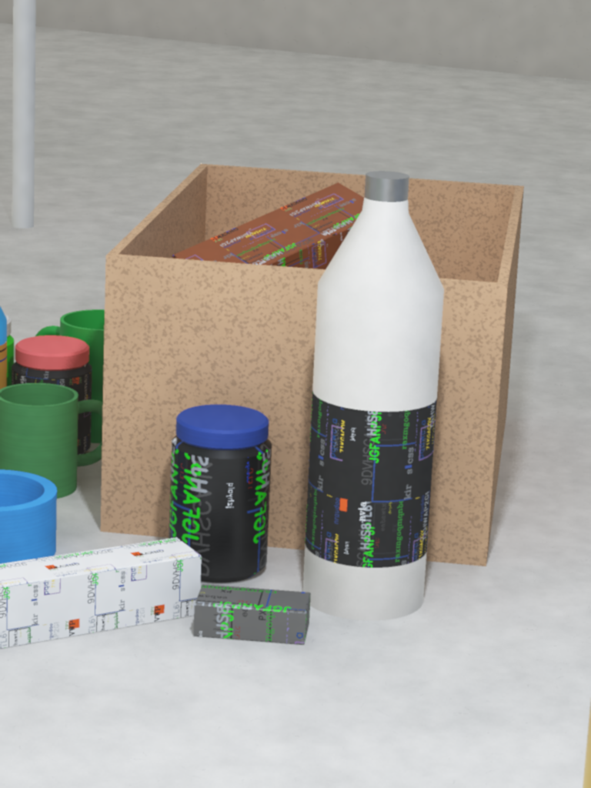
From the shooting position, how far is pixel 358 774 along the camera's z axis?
1248 millimetres

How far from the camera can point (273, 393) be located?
1572mm

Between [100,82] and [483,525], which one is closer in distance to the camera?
[483,525]

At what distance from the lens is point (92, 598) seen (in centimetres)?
142.4

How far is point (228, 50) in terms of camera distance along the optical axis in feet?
14.564

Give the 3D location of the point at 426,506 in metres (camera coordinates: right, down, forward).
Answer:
(0.093, 0.080, 1.480)

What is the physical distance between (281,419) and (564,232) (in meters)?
1.285

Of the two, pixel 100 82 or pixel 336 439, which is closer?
pixel 336 439

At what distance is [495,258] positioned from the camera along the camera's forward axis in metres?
1.920

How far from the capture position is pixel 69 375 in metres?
1.758

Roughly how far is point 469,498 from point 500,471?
23.9cm

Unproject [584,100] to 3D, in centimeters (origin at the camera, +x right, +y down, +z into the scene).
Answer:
(55.0, -55.8, 396.7)

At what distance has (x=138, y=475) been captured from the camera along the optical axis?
5.267 ft

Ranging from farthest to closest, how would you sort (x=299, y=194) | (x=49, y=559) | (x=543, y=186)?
(x=543, y=186), (x=299, y=194), (x=49, y=559)

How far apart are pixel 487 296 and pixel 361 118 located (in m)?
2.152

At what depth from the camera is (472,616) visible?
149.1cm

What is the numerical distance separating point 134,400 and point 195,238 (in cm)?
34.7
